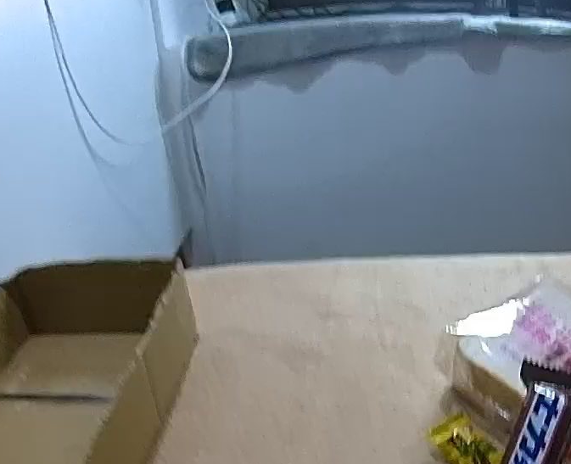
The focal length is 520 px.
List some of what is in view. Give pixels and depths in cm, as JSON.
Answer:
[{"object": "small yellow packet", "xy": [463, 450], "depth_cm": 24.1}, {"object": "tan desk", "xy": [327, 402], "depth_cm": 30.2}, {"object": "bagged sandwich", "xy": [541, 343], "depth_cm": 26.6}]

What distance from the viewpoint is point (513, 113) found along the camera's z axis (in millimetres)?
774

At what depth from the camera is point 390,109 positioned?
2.646ft

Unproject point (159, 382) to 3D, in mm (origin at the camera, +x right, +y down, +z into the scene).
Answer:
(-78, 89, 302)

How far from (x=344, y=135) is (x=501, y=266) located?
0.461 metres

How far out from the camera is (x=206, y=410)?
0.310m

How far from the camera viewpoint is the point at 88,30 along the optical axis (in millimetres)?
586

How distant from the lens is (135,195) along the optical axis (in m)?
0.715

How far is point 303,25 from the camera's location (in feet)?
2.541

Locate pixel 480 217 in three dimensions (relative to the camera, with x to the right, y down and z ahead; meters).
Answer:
(0.330, -0.034, 0.850)

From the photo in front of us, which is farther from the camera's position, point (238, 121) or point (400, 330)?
point (238, 121)

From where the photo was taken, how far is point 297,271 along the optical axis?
0.452m

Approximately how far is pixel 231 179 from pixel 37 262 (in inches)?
17.89

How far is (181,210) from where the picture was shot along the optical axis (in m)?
0.897

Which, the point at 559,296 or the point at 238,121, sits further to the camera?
the point at 238,121

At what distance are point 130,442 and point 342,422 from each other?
0.399 feet

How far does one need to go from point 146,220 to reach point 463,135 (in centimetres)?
50.7

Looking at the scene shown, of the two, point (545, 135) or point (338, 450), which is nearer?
point (338, 450)
